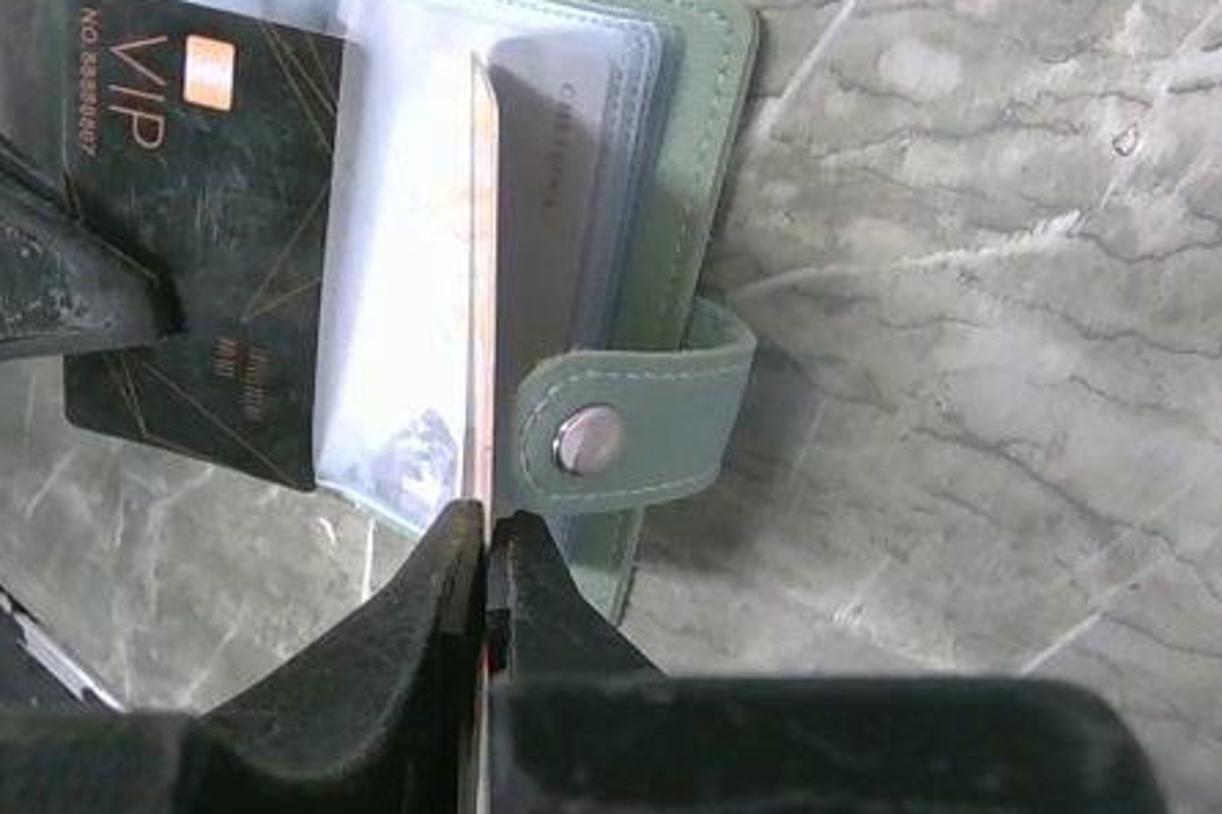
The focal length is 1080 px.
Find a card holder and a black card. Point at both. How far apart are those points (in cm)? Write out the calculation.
Card holder: pixel (617, 426), depth ≈ 13.7 cm
Black card: pixel (198, 157), depth ≈ 18.5 cm
Offset in the image plane ≈ 8.2 cm
Depth offset = 18.5 - 13.7 = 4.8 cm
Distance = √(offset in the image plane² + depth offset²) = √(8.2² + 4.8²) = 9.5 cm
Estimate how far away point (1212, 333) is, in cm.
12.1
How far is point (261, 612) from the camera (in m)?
0.240
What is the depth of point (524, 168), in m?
0.155
